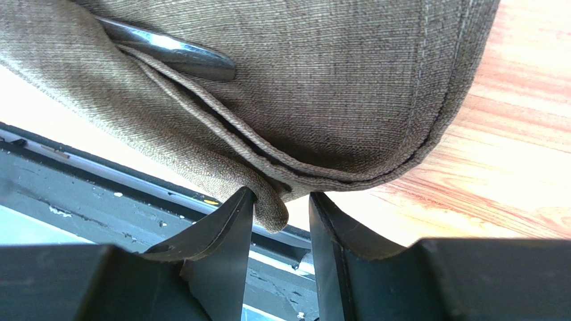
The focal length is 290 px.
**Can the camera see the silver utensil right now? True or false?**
True.

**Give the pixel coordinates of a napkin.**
(321, 80)

